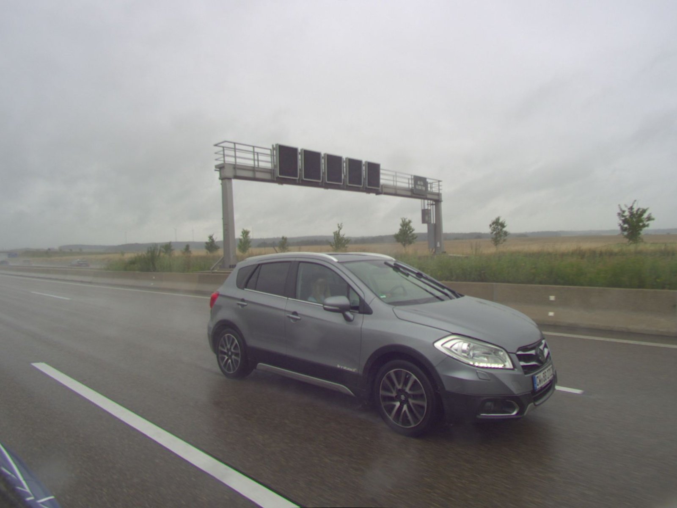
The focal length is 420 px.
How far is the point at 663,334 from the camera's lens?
7.79 m

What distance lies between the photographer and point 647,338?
315 inches

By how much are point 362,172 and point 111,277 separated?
668 inches

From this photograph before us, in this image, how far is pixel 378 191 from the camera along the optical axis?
90.1 feet

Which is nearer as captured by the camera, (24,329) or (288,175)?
(24,329)

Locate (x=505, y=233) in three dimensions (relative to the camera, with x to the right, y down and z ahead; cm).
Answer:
(1443, -177, 3621)

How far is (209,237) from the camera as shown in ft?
230

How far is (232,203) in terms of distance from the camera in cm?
1949

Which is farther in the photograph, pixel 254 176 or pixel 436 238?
pixel 436 238

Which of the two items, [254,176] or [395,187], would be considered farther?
[395,187]

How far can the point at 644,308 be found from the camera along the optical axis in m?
8.14

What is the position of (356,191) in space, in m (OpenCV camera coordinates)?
(1.13, -3.72, 25.63)

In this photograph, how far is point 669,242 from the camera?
83.6 ft

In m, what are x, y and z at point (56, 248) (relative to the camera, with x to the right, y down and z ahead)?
(-2.53, -0.05, 3.83)

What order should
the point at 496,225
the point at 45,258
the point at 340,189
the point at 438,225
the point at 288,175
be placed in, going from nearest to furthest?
1. the point at 45,258
2. the point at 288,175
3. the point at 340,189
4. the point at 438,225
5. the point at 496,225

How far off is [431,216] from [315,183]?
14464 millimetres

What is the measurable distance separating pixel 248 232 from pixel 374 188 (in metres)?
40.0

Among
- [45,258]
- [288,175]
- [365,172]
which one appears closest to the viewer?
[45,258]

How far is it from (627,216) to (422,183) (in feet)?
47.2

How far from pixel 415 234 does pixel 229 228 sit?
26.3 meters

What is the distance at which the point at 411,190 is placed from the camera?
101 feet

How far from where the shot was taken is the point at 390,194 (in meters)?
29.0

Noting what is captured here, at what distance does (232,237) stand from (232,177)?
8.72 ft
